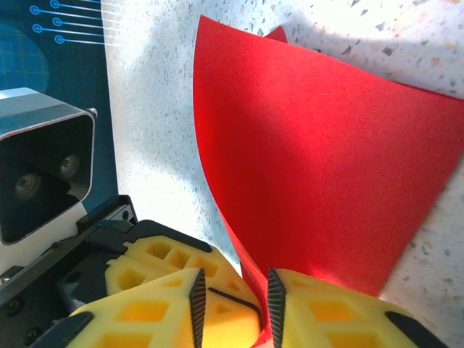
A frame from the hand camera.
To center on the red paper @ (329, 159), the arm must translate right.
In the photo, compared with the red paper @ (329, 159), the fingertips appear lower.
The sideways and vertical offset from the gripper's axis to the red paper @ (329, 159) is 1.2in to the right and 1.4in up.
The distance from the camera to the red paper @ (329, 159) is 3.7in.
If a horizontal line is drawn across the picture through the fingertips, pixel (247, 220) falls above it.
